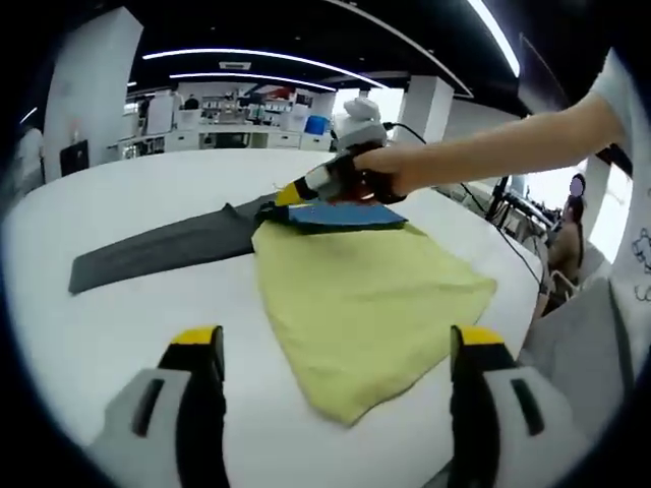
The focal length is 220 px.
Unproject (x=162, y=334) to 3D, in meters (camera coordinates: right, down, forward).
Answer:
(-0.166, 0.093, 0.140)

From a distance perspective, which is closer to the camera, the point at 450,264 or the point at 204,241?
the point at 204,241

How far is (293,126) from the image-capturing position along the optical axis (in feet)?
7.713

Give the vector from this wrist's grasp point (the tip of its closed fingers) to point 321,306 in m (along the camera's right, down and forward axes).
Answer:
(-0.012, 0.025, 0.105)

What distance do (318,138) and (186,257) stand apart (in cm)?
254.3

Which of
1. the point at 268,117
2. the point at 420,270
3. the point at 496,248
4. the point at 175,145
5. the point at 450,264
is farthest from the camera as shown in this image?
the point at 268,117

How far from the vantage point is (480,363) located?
0.059m

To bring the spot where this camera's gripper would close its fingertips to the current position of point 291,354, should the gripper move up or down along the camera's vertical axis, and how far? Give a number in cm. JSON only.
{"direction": "down", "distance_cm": 5.3}

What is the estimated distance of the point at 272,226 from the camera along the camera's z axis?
0.351 m

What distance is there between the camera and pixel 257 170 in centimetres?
63.5

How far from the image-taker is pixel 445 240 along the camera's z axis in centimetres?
45.6

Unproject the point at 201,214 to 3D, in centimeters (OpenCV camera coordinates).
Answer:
(-24.7, -4.6, 34.2)

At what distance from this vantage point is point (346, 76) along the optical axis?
5.286 meters

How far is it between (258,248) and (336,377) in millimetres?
200

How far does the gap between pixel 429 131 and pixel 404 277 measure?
4.571 m

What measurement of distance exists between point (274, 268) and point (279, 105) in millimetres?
6275

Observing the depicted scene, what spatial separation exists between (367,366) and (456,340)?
11.5cm

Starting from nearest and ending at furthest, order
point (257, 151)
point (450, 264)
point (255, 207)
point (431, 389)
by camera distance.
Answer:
1. point (431, 389)
2. point (450, 264)
3. point (255, 207)
4. point (257, 151)

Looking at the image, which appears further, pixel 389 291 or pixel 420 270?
pixel 420 270

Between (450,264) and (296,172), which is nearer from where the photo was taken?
(450,264)

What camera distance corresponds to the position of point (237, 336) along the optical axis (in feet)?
0.563

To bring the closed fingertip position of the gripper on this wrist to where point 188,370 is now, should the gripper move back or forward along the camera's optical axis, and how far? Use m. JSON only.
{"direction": "back", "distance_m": 0.067}

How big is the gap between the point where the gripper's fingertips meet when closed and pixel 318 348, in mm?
78

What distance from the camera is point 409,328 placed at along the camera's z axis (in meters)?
0.220

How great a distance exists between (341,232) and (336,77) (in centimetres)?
716.3

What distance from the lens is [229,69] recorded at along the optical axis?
4.141 m

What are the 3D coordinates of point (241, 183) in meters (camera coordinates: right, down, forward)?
(-0.243, -0.143, 0.508)
